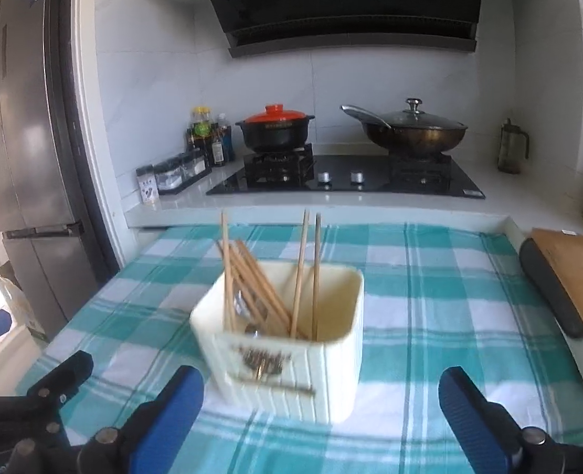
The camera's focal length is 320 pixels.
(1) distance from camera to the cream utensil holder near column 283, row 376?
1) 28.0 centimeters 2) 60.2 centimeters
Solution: 1
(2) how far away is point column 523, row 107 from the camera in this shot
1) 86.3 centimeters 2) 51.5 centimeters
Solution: 1
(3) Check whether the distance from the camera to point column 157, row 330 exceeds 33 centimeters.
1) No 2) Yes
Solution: 2
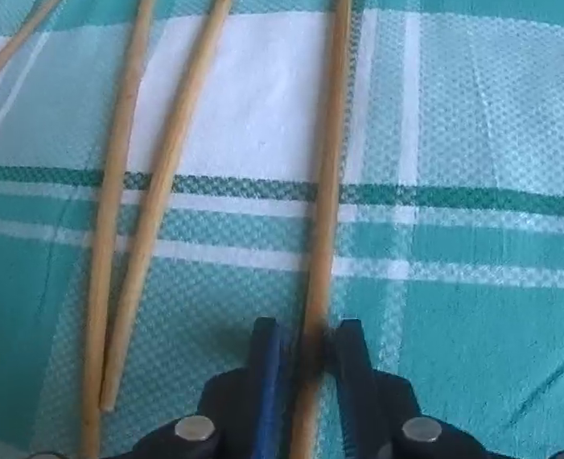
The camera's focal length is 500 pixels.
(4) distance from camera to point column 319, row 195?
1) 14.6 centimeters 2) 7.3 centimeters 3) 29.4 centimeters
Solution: 1
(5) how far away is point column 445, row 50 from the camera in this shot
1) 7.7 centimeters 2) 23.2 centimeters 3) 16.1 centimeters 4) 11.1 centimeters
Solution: 3
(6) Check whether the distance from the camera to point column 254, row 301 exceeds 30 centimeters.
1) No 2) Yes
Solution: 1
